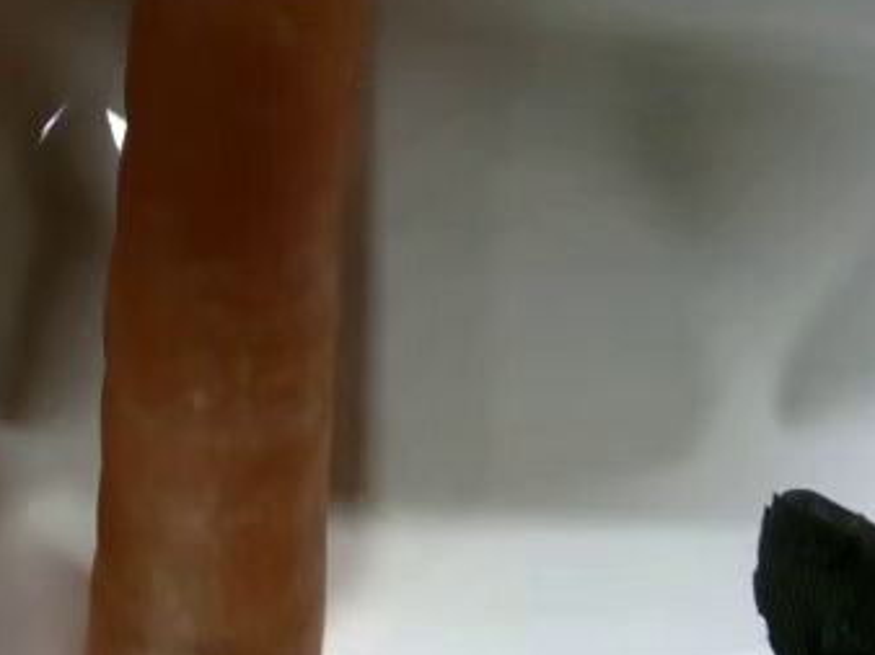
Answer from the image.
Could you estimate how far the white bowl at (770, 218) is from the camera in cm? Answer in a sentence.
Answer:
The distance between the camera and the white bowl at (770, 218) comes out to 9.3 cm.
Is the white bowl at (770, 218) on the gripper's right or left side? Answer in a sentence.
Answer:
To bring the tool in line with the white bowl at (770, 218), nudge it right.
In the wrist cam view, is the white bowl at (770, 218) up or down from where the gripper points, and by how much in cm? Answer in a sentence.
Answer:
Relative to where the jaws point in the wrist view, the white bowl at (770, 218) is 3.2 cm up.
